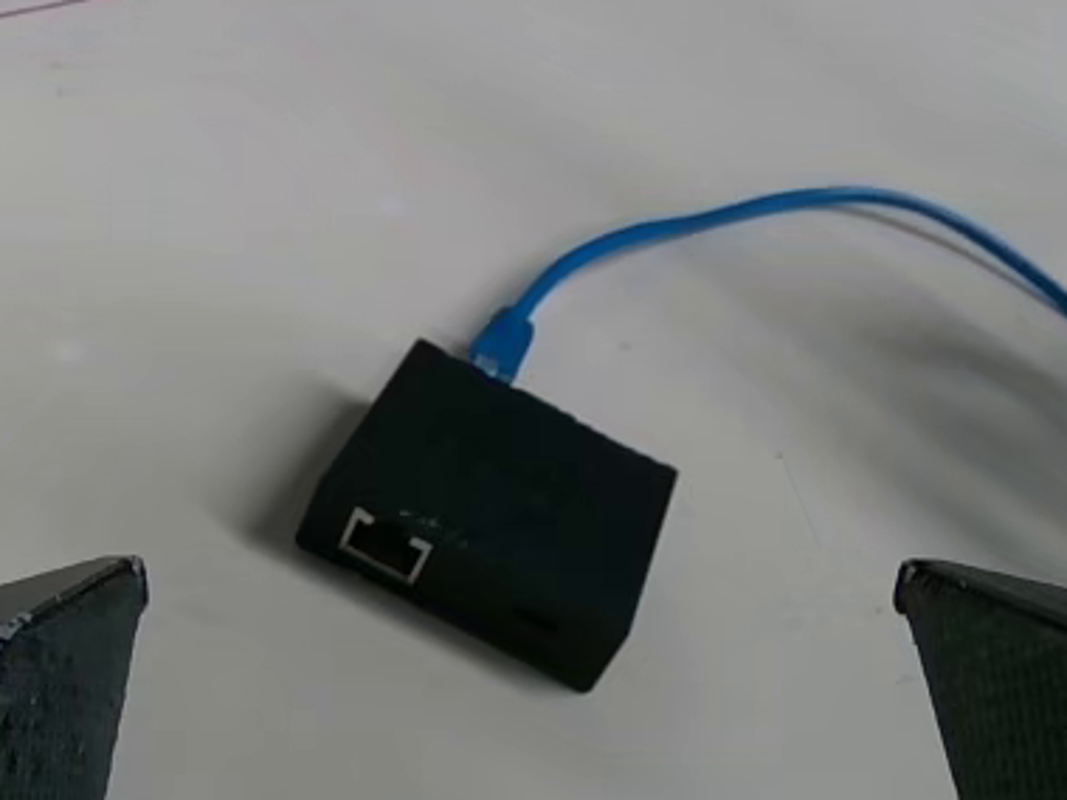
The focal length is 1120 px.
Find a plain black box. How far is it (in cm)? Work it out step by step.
Pixel: (468, 497)
Opposite edges: (353, 438), (640, 587)
Size in the image = sqrt((640 - 353)^2 + (587 - 438)^2) = 323 px
True size: about 5.3 cm
Distance from the camera = focal length * true size / size in the image = 1120 * 5.3 / 323 = 18.4 cm
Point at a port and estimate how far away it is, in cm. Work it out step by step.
Pixel: (375, 545)
Opposite edges: (347, 527), (422, 564)
Size in the image = sqrt((422 - 347)^2 + (564 - 527)^2) = 84 px
True size: about 1.3 cm
Distance from the camera = focal length * true size / size in the image = 1120 * 1.3 / 84 = 17.3 cm
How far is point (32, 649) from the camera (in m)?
0.08
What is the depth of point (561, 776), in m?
0.17
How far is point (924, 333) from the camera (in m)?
0.30
